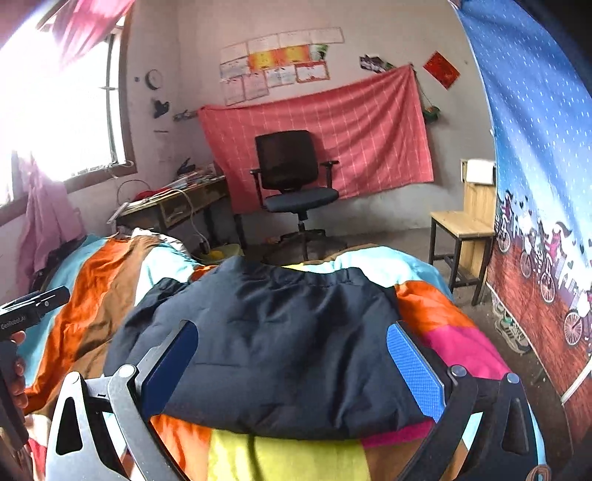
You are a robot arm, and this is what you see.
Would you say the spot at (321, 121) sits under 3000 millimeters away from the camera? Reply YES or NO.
YES
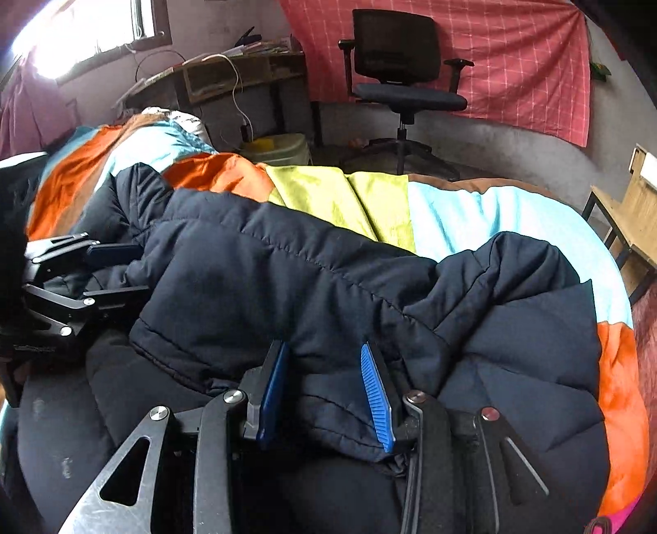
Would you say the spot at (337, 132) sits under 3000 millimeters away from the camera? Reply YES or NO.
YES
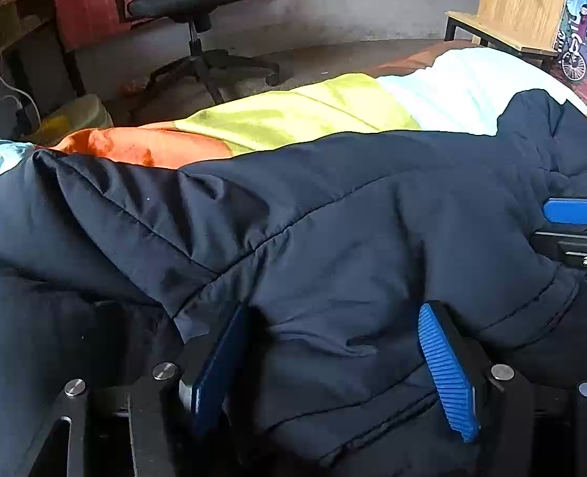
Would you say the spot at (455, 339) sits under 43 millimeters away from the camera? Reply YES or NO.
NO
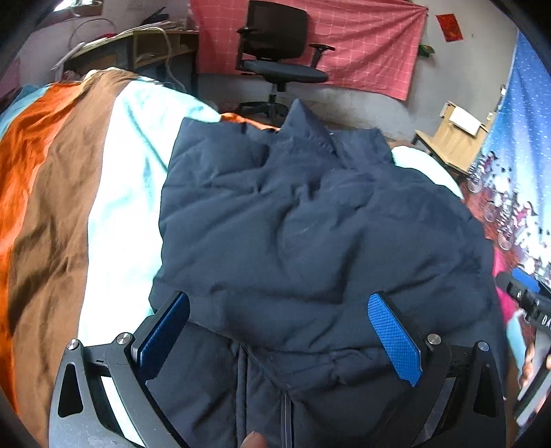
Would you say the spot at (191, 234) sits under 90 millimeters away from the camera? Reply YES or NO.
NO
